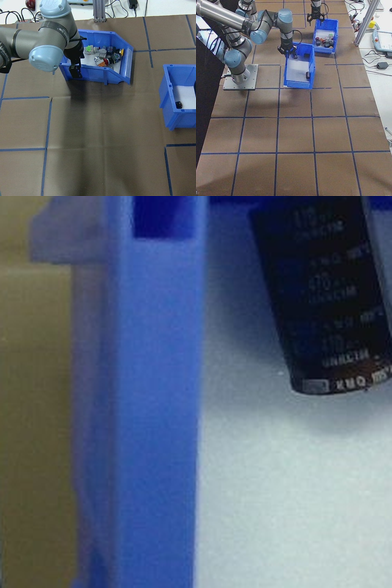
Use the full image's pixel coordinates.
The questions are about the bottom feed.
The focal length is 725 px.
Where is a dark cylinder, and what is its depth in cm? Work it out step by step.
Location: (326, 289)
Edges: (271, 305), (381, 279)
Size in pixels = √((381 - 271)² + (305 - 279)²) = 113 px
Real size ≈ 3.3 cm
Depth = focal length · real size / size in pixels = 725 · 3.3 / 113 = 21.2 cm
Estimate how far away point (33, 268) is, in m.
0.325
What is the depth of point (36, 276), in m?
0.326
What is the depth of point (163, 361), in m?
0.105
